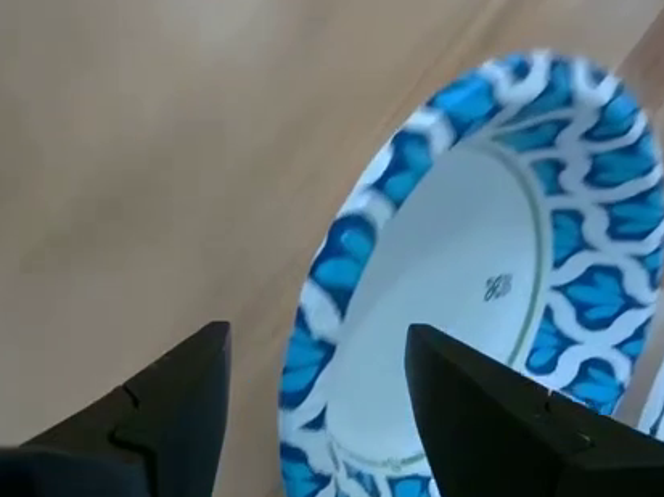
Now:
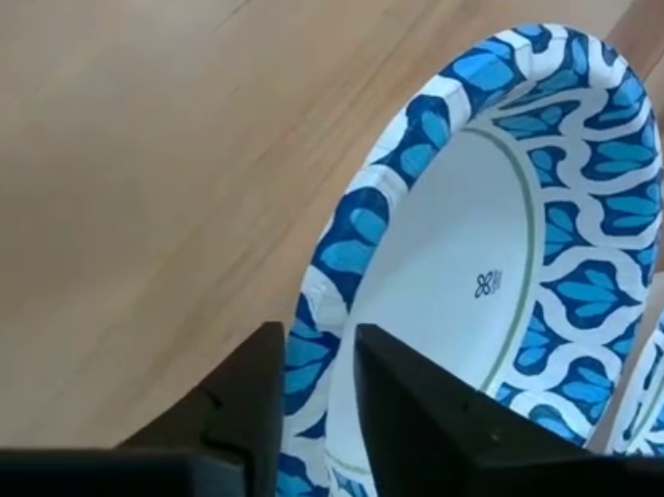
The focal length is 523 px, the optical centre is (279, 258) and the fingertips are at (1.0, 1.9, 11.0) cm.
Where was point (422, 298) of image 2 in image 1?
[427, 302]
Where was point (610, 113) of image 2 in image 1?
[604, 127]
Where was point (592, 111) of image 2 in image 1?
[586, 127]
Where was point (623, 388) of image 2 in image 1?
[643, 389]
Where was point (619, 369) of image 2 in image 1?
[629, 370]
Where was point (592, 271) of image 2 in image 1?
[600, 275]
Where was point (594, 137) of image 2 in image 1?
[591, 150]
